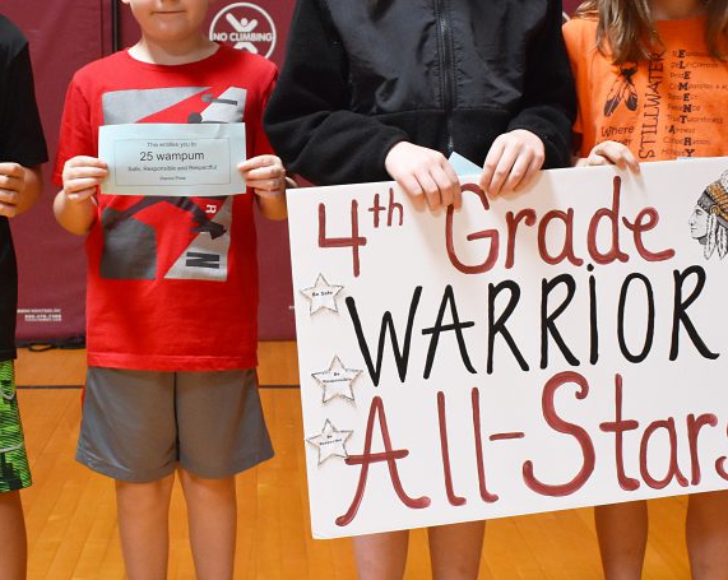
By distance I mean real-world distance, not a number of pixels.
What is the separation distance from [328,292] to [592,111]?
1.80 ft

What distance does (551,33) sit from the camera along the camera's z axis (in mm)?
1681

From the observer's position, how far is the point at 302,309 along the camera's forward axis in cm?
156

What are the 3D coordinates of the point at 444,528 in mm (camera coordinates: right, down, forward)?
(130, 389, 1767)

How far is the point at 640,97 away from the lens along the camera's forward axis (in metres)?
1.72

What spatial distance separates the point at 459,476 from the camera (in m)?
1.62

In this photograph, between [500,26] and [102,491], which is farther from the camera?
[102,491]

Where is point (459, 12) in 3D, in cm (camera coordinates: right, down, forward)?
(14, -42, 163)

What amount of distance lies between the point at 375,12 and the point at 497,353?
1.80 ft

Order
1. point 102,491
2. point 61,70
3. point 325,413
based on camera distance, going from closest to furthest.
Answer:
point 325,413, point 102,491, point 61,70

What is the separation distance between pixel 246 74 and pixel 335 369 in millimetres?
513

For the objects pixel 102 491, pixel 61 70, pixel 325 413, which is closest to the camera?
pixel 325 413

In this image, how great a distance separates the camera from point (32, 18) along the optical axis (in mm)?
4433

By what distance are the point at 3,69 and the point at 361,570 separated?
99cm

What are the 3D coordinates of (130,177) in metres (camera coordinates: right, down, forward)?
(-0.36, -0.17, 1.63)

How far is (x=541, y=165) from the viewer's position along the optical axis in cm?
156

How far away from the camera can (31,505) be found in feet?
8.92

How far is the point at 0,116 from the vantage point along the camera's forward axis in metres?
1.69

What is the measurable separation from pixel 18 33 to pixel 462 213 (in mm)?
773

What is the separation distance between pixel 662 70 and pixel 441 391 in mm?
622

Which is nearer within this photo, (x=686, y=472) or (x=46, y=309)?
(x=686, y=472)

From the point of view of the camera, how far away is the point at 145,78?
5.58 ft

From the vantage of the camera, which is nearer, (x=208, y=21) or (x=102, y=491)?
(x=102, y=491)
